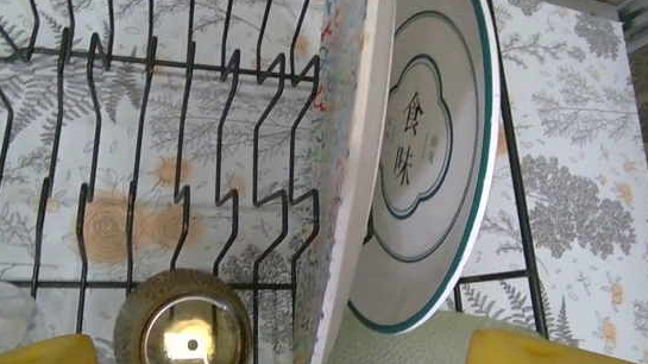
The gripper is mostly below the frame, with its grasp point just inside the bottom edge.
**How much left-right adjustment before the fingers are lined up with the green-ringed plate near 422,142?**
Right by 7.5 cm.

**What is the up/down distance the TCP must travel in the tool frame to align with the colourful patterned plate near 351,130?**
Up by 3.9 cm.

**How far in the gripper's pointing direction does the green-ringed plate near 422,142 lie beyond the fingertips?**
15.3 cm.

